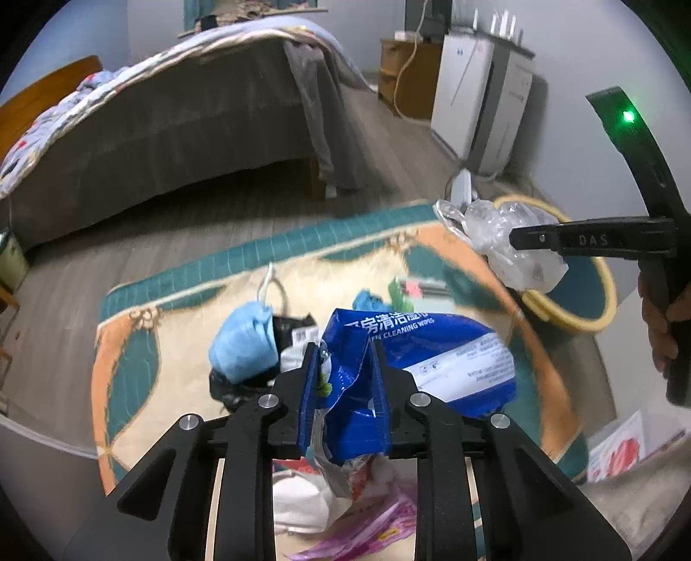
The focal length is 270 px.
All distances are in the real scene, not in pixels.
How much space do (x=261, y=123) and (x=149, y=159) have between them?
13.79 inches

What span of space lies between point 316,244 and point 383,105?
1651 millimetres

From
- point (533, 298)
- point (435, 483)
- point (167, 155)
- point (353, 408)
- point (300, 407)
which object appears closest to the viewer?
point (435, 483)

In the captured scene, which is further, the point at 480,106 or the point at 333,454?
the point at 480,106

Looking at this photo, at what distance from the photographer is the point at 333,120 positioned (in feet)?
1.806

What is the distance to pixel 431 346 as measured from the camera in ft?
0.476

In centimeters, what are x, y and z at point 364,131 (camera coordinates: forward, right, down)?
(112.0, 9.1, -73.3)

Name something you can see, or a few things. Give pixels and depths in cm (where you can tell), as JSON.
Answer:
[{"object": "patterned mat", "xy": [143, 345], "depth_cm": 22.8}, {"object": "white mask", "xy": [298, 505], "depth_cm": 11.9}, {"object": "pink wrapper", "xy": [363, 531]}, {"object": "bed", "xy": [173, 121], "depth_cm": 47.9}, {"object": "bin", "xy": [600, 319]}, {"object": "white appliance", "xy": [475, 95], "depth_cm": 68.5}]

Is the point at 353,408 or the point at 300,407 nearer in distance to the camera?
the point at 300,407

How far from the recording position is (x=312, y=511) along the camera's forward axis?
0.388ft

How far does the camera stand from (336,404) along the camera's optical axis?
10.8 cm

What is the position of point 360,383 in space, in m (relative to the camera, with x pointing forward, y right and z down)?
(0.115, 0.007, 0.045)

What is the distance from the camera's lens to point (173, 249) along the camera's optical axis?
0.631m

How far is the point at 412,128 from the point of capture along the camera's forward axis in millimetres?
1194

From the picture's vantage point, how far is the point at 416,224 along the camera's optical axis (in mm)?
336

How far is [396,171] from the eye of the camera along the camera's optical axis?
0.885 meters

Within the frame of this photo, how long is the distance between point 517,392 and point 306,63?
684 mm

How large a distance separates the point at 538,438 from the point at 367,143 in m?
1.152
